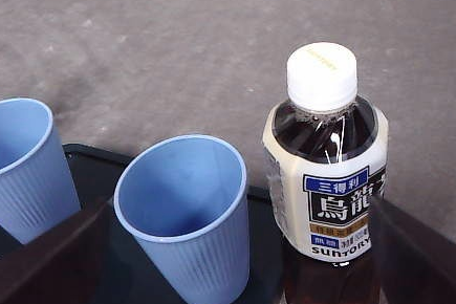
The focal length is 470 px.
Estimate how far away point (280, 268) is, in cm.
35.3
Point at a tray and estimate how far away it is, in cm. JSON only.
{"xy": [133, 288], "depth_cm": 35.7}
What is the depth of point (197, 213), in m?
0.359
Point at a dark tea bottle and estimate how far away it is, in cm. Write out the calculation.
Pixel: (326, 197)
Edges: (269, 190), (383, 190)
Apparent size = 383 − 269 = 114 px
Real size ≈ 5.6 cm
Distance = focal length × real size / apparent size = 470 × 5.6 / 114 = 23.1 cm
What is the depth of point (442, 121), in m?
0.446
